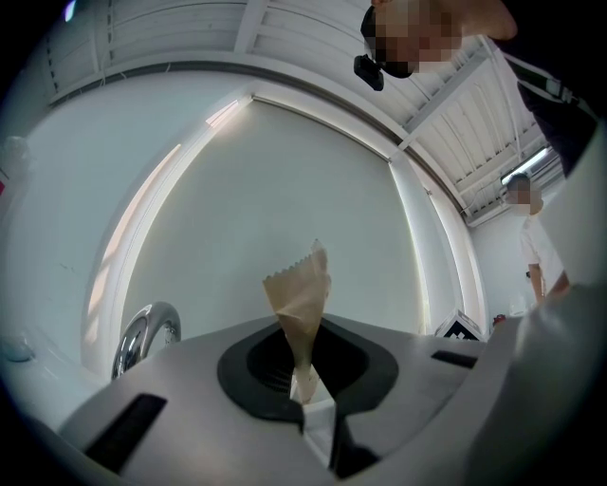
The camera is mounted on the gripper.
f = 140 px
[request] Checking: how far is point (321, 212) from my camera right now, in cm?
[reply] 67.3 cm.
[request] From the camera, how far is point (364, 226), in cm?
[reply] 78.8 cm.
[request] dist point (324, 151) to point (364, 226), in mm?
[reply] 627 mm.
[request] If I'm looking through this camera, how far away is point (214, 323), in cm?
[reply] 32.9 cm.
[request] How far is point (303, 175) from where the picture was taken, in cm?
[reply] 73.0 cm.
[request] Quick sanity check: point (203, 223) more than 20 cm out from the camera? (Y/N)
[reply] Y.
